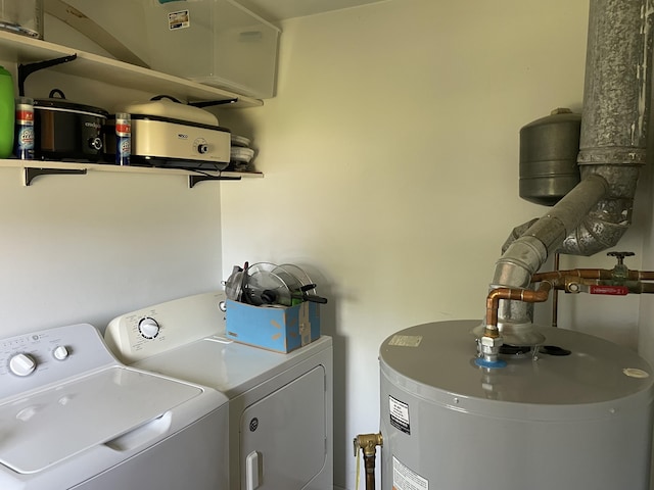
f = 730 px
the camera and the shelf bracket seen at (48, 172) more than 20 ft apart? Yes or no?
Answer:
No.
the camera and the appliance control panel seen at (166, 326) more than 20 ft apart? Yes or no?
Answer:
No.
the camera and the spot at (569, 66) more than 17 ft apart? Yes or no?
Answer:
No.
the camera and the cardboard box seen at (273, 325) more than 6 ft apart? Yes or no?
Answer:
Yes.
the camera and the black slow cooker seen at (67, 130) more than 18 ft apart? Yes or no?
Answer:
No.
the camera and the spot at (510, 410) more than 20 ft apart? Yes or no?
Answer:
No.
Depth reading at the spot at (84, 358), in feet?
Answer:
About 9.5 ft.
